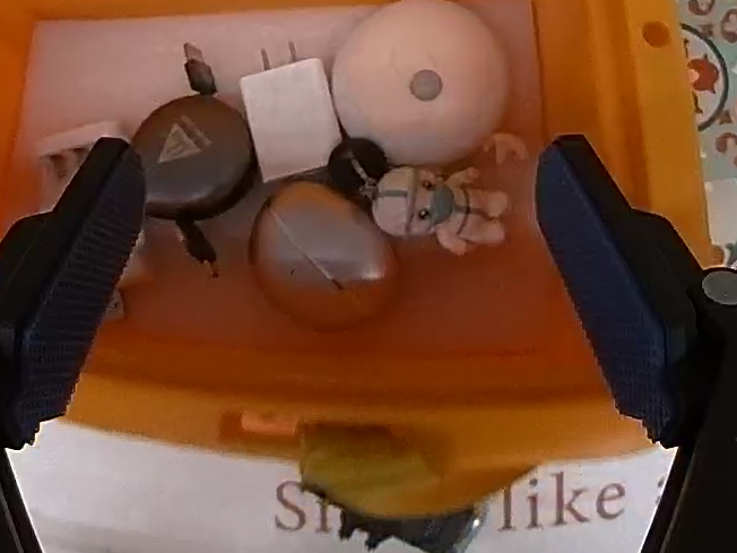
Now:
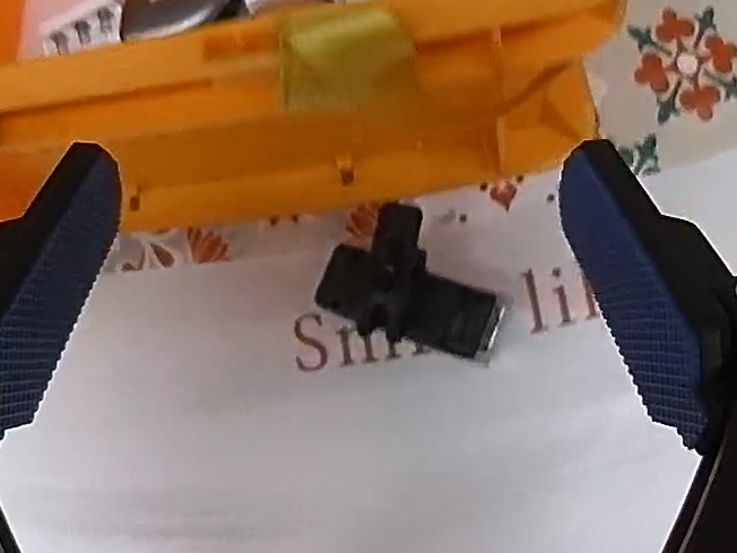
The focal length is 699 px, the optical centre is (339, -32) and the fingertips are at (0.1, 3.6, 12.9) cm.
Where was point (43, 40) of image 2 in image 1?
[41, 158]
